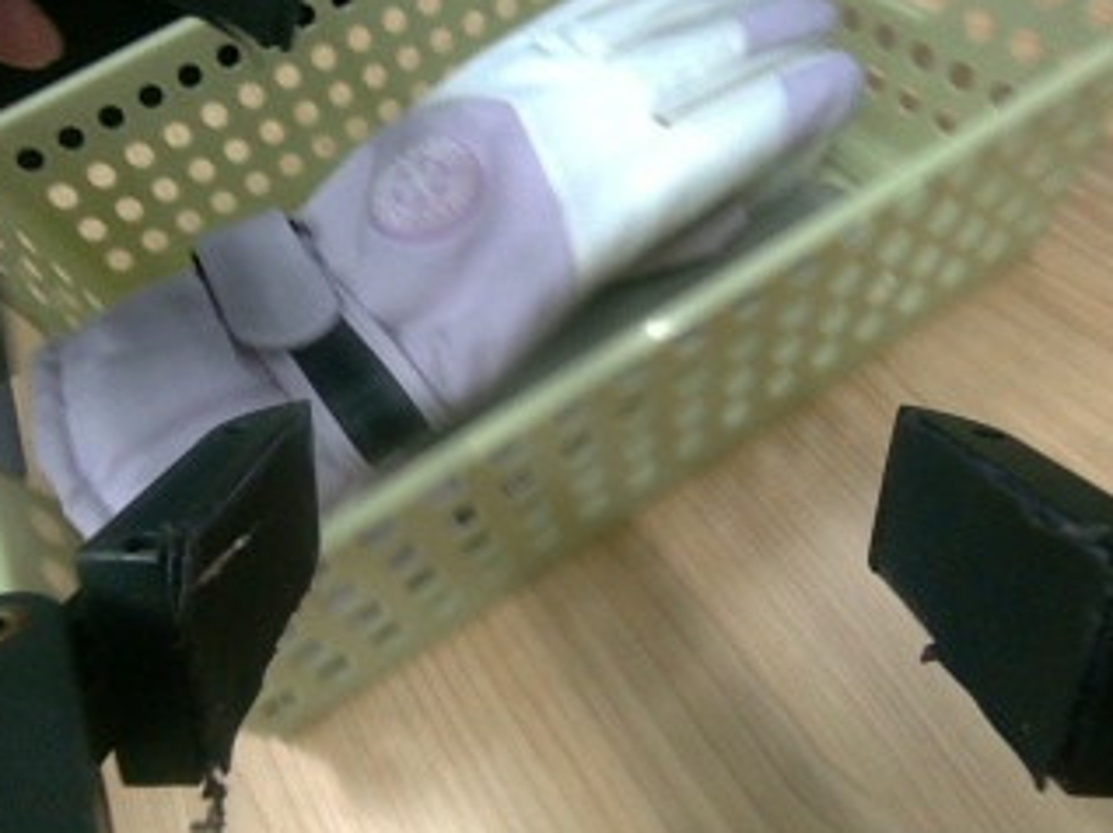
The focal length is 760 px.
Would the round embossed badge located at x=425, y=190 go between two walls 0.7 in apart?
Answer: No.
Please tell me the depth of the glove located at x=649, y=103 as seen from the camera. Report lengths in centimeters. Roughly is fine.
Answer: 19 cm.
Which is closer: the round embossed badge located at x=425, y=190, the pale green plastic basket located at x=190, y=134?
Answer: The round embossed badge.
